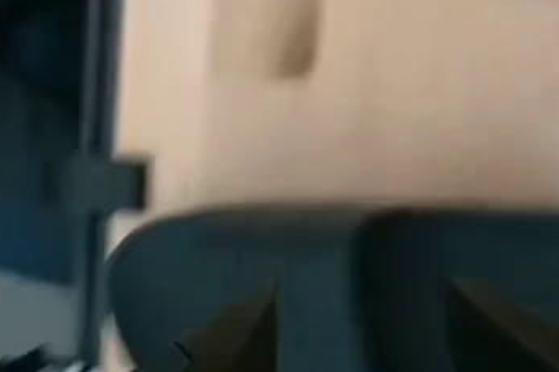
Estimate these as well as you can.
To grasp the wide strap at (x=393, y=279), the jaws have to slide right.
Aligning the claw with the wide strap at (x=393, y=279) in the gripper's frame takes 15 mm to the right and 22 mm down.
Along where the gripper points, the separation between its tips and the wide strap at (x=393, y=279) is 50 mm.
